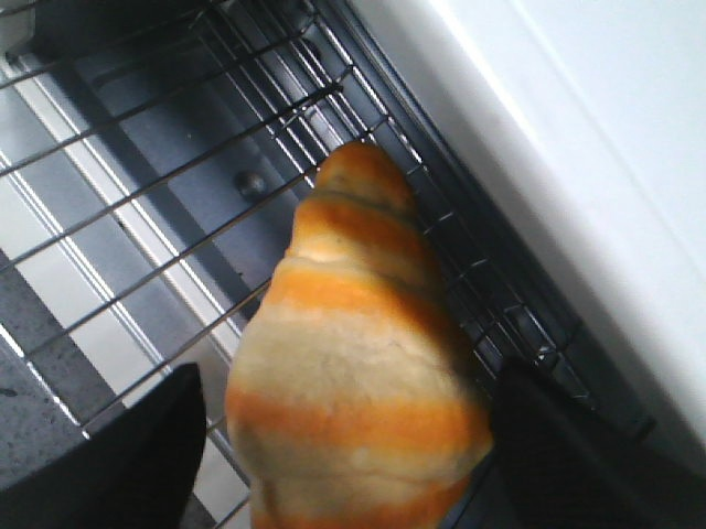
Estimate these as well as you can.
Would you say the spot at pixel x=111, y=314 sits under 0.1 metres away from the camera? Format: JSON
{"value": false}
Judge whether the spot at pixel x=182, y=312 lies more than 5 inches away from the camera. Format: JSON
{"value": true}
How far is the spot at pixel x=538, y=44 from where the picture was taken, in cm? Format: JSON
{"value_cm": 7.3}
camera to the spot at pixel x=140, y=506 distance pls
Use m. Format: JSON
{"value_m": 0.073}
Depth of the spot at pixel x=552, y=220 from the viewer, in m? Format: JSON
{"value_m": 0.072}
